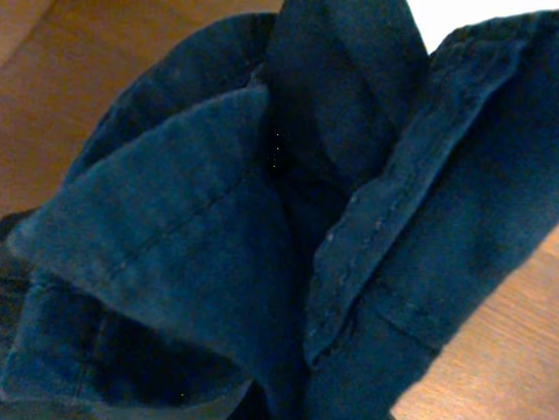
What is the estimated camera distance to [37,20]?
441 mm

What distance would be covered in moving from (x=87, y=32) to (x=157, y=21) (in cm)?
7.6

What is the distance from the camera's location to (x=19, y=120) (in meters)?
0.411

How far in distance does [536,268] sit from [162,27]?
49.7 centimetres

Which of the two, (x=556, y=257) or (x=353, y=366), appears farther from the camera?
(x=556, y=257)

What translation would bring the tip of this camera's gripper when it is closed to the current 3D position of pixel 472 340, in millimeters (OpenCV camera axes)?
(188, 98, 271)

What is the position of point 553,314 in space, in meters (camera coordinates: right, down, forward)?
(0.292, 0.111, 0.374)

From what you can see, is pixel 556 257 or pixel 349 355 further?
pixel 556 257

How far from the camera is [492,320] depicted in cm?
37.1

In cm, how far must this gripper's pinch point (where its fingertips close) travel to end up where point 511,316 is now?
37.2

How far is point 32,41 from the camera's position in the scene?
435 millimetres

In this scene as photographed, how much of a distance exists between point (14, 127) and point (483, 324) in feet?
1.711

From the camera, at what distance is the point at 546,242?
39.3cm

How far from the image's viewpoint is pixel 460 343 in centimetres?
36.5

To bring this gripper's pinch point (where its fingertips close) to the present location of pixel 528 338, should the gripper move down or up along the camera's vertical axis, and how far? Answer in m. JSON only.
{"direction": "down", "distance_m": 0.100}

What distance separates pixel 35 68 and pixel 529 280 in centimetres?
57.7

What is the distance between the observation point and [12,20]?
1.422ft

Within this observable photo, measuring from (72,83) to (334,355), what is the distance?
0.450 metres

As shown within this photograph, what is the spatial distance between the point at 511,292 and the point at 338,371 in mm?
390

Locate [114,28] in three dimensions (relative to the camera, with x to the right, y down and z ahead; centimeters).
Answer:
(-18.4, -20.4, 44.2)

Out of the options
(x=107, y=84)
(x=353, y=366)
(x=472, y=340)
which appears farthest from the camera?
(x=107, y=84)

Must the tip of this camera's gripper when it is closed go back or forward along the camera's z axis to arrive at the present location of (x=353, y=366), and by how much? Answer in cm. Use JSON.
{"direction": "back", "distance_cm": 2.3}

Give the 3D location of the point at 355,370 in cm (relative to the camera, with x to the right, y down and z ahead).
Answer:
(1.5, 3.1, 7.1)

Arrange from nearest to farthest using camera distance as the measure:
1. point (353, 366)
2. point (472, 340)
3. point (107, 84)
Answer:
point (353, 366)
point (472, 340)
point (107, 84)

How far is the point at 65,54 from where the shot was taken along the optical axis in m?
0.432

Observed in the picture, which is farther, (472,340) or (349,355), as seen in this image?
(472,340)

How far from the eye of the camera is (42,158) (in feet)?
1.317
